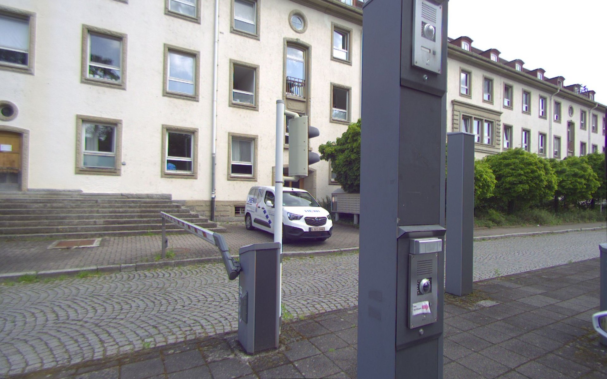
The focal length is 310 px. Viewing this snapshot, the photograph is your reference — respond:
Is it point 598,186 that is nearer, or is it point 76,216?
point 76,216

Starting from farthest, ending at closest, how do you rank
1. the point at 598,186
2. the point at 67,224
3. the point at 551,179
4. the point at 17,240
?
the point at 598,186 → the point at 551,179 → the point at 67,224 → the point at 17,240

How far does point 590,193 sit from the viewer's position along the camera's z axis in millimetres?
24419

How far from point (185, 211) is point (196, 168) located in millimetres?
3314

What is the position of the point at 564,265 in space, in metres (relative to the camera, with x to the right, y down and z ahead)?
(5.12, 1.40, 6.16)

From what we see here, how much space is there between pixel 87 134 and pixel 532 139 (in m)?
34.9

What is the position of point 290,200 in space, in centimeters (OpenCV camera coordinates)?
(-15, 8, 299)

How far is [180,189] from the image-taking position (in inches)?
557

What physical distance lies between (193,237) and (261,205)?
8.59 ft

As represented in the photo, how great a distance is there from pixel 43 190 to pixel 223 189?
22.0 feet

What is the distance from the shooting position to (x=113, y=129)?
1300 centimetres

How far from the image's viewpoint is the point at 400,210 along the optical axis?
17385 mm

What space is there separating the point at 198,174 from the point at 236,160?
1.97m

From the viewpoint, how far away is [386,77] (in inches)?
48.0

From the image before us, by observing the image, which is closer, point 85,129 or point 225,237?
point 225,237

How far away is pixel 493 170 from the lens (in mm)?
18800

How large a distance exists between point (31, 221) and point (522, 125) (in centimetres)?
3467

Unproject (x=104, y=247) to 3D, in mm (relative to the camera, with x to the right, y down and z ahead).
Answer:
(-5291, 1412, 8180)

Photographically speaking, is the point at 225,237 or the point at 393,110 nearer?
the point at 393,110

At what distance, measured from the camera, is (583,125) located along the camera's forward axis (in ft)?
115

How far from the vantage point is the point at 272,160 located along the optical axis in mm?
2922

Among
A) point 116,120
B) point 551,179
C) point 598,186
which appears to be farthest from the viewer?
point 598,186

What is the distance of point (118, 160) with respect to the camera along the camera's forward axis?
12.9 metres
